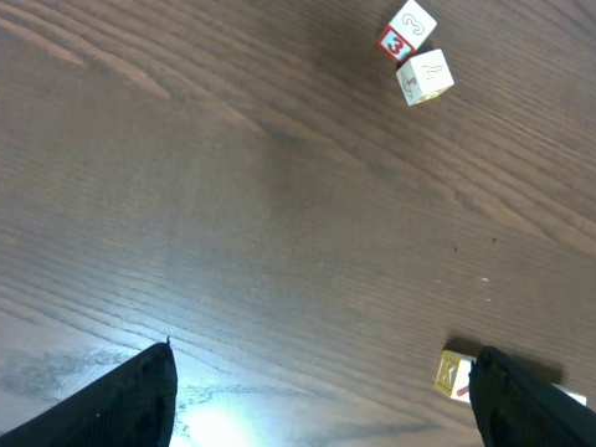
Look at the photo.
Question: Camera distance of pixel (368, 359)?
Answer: That's 0.318 m.

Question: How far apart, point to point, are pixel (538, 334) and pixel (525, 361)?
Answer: approx 0.027 m

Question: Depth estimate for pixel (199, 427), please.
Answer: I'd say 0.297 m.

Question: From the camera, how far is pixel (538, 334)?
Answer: Looks like 0.343 m.

